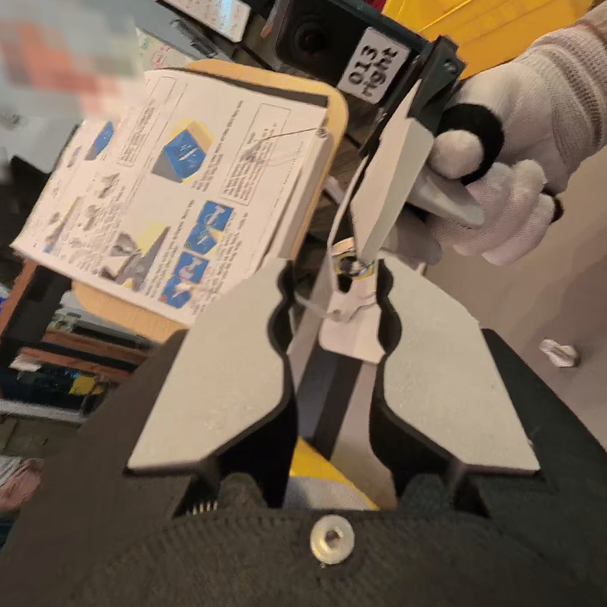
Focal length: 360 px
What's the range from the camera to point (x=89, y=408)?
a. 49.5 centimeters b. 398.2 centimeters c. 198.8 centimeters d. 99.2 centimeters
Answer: b. 398.2 centimeters
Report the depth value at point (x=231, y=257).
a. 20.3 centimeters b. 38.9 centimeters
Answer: b. 38.9 centimeters
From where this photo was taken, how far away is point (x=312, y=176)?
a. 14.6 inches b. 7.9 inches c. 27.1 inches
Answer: a. 14.6 inches
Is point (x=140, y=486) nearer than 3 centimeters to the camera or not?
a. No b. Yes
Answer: a. No
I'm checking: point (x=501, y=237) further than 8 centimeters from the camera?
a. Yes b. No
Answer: a. Yes
